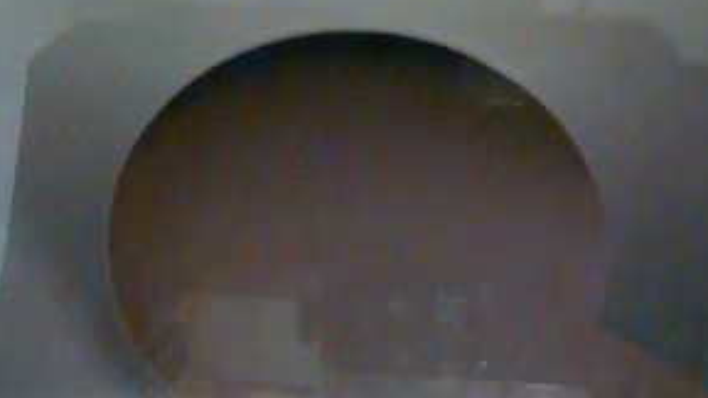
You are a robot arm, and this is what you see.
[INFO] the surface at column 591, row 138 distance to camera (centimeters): 7.1
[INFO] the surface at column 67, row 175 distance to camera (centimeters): 7.6
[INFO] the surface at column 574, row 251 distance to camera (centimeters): 7.7
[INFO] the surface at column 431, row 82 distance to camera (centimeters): 7.0
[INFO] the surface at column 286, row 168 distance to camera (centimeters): 7.4
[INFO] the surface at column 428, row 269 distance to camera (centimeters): 7.8
